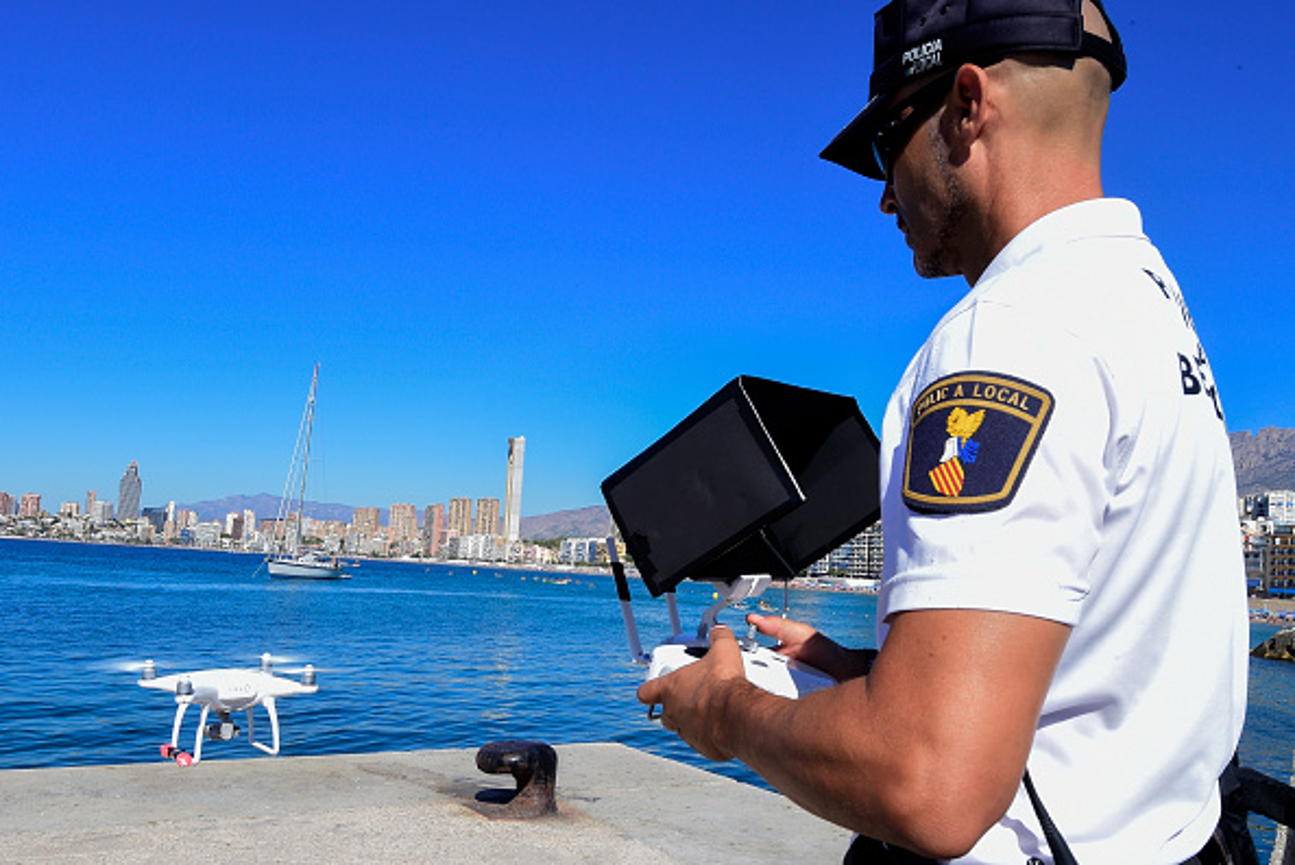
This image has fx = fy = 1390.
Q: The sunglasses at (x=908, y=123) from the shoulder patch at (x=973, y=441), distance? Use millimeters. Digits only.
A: 360
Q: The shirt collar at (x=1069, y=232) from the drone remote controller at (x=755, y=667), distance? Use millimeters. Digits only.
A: 462
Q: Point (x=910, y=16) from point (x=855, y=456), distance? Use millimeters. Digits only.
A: 581
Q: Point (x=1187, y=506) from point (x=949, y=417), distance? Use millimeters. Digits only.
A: 229
